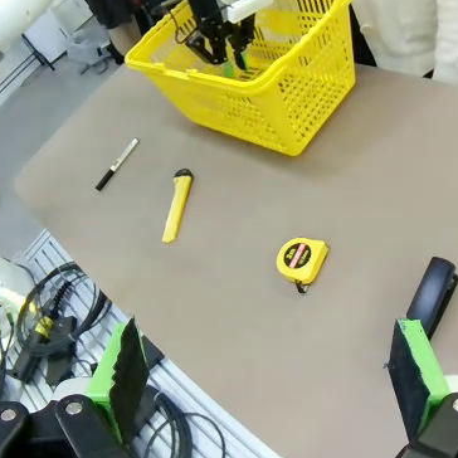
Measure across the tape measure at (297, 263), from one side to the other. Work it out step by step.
Actual size ≈ 5.9 cm
Edge pixels: (290, 280), (309, 239)
Apparent size = √((309 - 290)² + (280 - 239)²) = 45 px
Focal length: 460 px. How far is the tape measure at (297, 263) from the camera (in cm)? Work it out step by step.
Depth = focal length · actual size / apparent size = 460 · 5.9 / 45 = 60.3 cm
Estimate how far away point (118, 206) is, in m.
0.94
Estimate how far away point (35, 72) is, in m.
3.99
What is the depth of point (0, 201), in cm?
276.6
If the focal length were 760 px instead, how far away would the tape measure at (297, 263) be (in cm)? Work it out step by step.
Depth = focal length · actual size / apparent size = 760 · 5.9 / 45 = 99.6 cm
